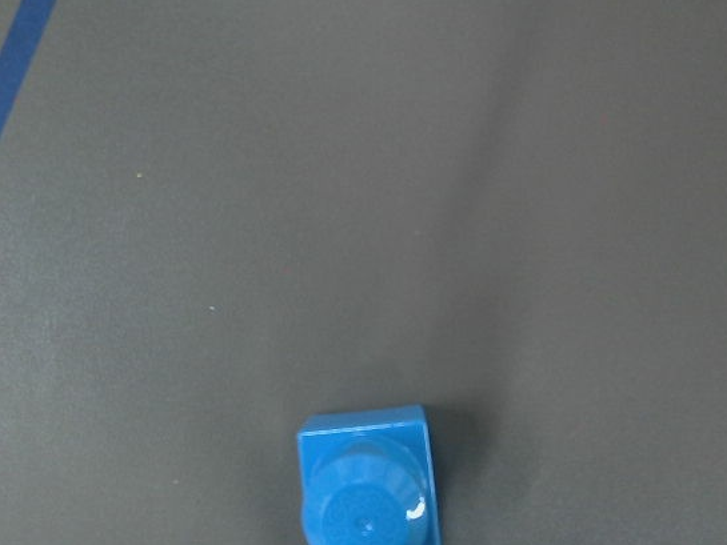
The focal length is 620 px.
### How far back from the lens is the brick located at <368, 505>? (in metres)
0.130 metres.

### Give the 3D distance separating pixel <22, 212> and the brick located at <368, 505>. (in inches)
Approximately 5.1 inches.

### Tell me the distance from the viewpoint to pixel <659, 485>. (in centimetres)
About 16.2 centimetres.

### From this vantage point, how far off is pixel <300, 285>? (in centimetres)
Around 17.0 centimetres.

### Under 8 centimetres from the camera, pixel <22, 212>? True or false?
false

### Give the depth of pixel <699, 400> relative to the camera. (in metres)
0.161 metres or so.

